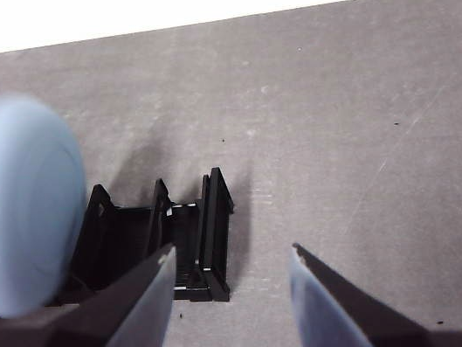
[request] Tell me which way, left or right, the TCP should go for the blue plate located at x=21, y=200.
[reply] Left.
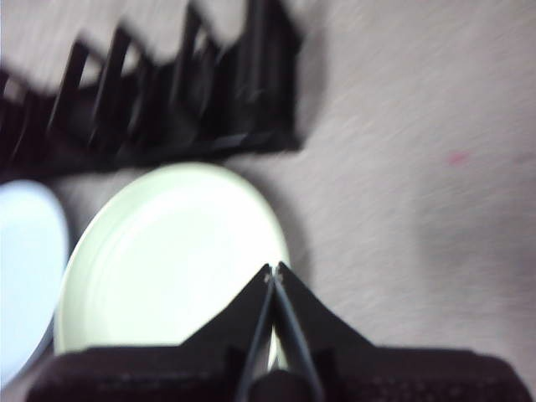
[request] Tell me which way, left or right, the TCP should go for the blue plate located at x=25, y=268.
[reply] Left.
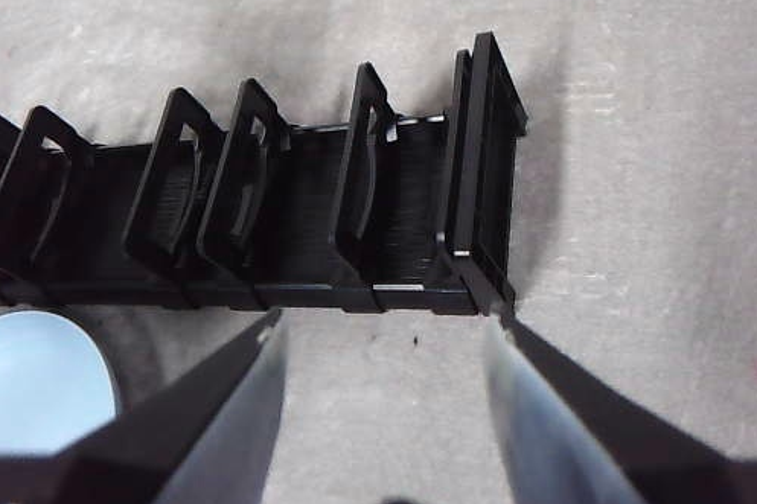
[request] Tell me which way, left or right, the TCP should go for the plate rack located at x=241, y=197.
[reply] Left.
